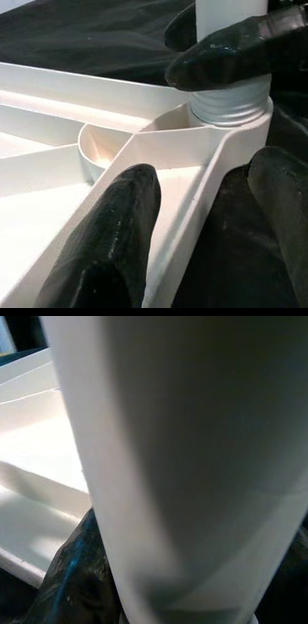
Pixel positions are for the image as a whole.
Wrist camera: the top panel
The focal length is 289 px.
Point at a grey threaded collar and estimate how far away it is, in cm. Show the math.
Position in the image: (229, 108)
Endpoints: (193, 114), (268, 96)
Span in pixels = √((268 − 193)² + (114 − 96)²) = 77 px
Real span ≈ 4.6 cm
Depth = focal length × real span / span in pixels = 289 × 4.6 / 77 = 17.3 cm
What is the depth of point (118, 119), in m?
0.224
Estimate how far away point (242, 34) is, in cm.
13.2
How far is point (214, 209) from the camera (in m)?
0.157
